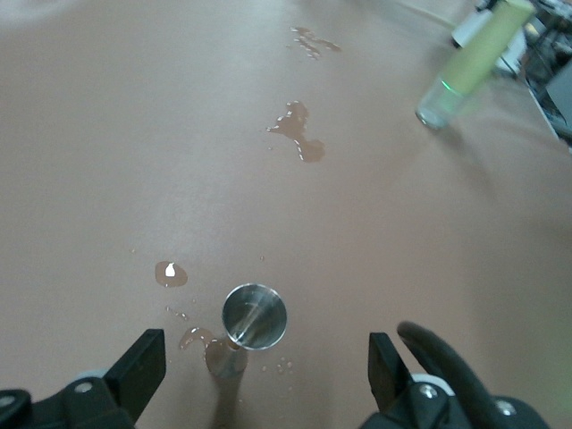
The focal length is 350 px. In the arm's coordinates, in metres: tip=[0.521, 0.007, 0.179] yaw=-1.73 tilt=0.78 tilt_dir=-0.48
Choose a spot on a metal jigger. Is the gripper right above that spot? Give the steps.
Metal jigger: pixel (255, 317)
Going straight down, the gripper lands at: (217, 408)
Error right in the image ≈ 0.010 m
Error up in the image ≈ 0.048 m
Image right, in the arm's axes = (cos(yaw), sin(yaw)) = (cos(-1.73), sin(-1.73)) = (-0.159, -0.987)
Image up, in the arm's axes = (-sin(yaw), cos(yaw)) = (0.987, -0.159)
Move = error right · image right + error up · image up = 0.010 · (-0.159, -0.987) + 0.048 · (0.987, -0.159) = (0.046, -0.018) m
Target = tip + move = (0.521, 0.007) + (0.046, -0.018) = (0.567, -0.011) m
Distance to move = √(0.046² + (-0.018)²) = 0.049 m
Lined up (within 0.02 m)? 0.049 ≥ 0.02, so no
